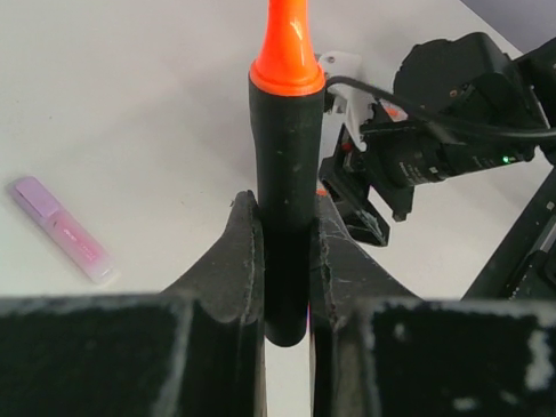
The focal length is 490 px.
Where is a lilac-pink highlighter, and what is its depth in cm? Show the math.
Location: (43, 208)
Endpoints: (16, 180), (109, 275)
Apparent size = √((109 - 16)² + (275 - 180)²) = 133 px
Physical size ≈ 11.7 cm
Depth = focal length · physical size / apparent size = 490 · 11.7 / 133 = 43.1 cm
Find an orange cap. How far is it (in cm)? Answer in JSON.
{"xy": [285, 69], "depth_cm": 9.4}
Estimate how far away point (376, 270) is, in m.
0.088
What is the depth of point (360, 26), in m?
0.713
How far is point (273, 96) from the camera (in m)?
0.095
